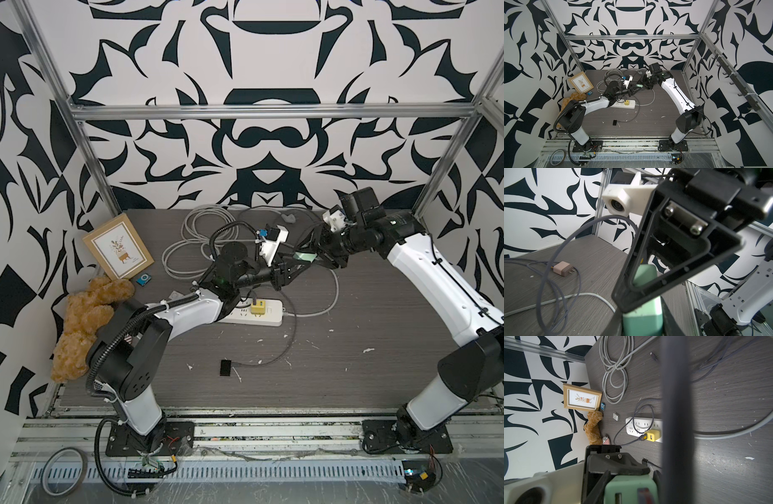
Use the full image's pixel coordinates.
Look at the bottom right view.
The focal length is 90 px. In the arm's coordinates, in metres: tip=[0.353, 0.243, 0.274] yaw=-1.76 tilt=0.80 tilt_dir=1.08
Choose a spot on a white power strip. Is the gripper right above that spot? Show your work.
White power strip: pixel (642, 423)
Where the gripper would land: (697, 423)
Offset right in the picture: about -0.175 m
Offset up in the picture: about -0.031 m
Picture right, in the arm's axes = (cos(yaw), sin(yaw)) = (cos(-1.76), sin(-1.76)) = (-0.188, -0.982)
Picture up, in the arm's axes = (-sin(yaw), cos(yaw)) = (0.982, -0.188)
Move = offset right * picture right + offset up * picture up = -0.175 * (-0.188, -0.982) + (-0.031) * (0.982, -0.188) = (0.002, 0.178) m
Target = tip + move = (0.353, 0.243) + (0.002, 0.178) = (0.355, 0.421) m
Length of the move = sqrt(0.002^2 + 0.178^2) = 0.178 m
Lined up (within 0.02 m)? 0.178 >= 0.02, so no
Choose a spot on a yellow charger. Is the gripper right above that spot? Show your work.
Yellow charger: pixel (653, 435)
Where the gripper would land: (697, 423)
Offset right in the picture: about -0.093 m
Offset up in the picture: about -0.039 m
Picture right, in the arm's axes = (cos(yaw), sin(yaw)) = (cos(-1.76), sin(-1.76)) = (-0.188, -0.982)
Picture up, in the arm's axes = (-sin(yaw), cos(yaw)) = (0.982, -0.188)
Move = offset right * picture right + offset up * picture up = -0.093 * (-0.188, -0.982) + (-0.039) * (0.982, -0.188) = (-0.021, 0.099) m
Target = tip + move = (0.353, 0.243) + (-0.021, 0.099) = (0.332, 0.342) m
Length of the move = sqrt((-0.021)^2 + 0.099^2) = 0.101 m
Lined up (within 0.02 m)? 0.101 >= 0.02, so no
